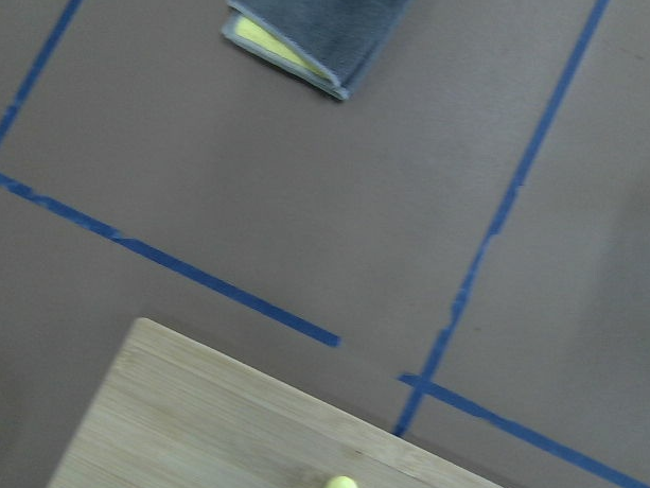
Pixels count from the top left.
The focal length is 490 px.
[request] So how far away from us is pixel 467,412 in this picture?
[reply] ~38.0 cm
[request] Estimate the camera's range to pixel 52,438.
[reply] ~37.1 cm
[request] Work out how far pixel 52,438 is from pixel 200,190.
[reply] ~22.1 cm
